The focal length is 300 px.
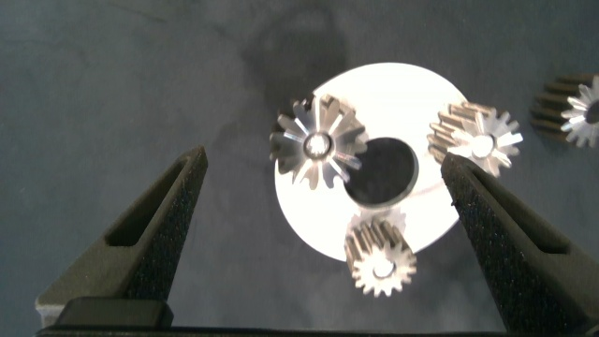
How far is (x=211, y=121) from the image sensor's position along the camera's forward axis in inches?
7.29

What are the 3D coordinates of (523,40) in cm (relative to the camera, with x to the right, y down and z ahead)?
(13.6, -7.7, 18.2)

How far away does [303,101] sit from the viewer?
0.171 metres

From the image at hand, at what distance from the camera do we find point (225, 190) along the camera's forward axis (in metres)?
0.201

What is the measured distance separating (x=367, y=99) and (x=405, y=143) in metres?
0.040

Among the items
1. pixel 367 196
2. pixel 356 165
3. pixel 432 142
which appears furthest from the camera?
pixel 367 196

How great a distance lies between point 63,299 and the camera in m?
0.062

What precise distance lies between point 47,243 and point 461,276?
307 mm

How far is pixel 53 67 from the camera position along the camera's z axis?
0.555 ft

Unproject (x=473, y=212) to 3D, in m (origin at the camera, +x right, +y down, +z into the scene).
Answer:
(0.058, 0.015, 0.101)

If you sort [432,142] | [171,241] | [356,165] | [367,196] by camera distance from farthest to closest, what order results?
[367,196] → [432,142] → [356,165] → [171,241]

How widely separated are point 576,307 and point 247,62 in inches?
6.64

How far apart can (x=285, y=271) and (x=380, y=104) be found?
5.42 inches

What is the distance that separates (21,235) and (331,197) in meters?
0.211

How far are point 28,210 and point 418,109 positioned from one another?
0.258 metres

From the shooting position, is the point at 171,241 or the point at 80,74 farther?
the point at 80,74

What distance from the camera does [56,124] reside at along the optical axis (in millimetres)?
180

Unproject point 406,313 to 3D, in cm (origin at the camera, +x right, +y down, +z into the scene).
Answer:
(8.9, 12.0, 25.0)

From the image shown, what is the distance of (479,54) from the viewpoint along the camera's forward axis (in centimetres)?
18.3

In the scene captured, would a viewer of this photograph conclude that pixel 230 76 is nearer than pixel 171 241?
No

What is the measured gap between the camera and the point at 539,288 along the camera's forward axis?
71mm

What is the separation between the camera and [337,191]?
20.0 cm

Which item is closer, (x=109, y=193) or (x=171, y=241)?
(x=171, y=241)
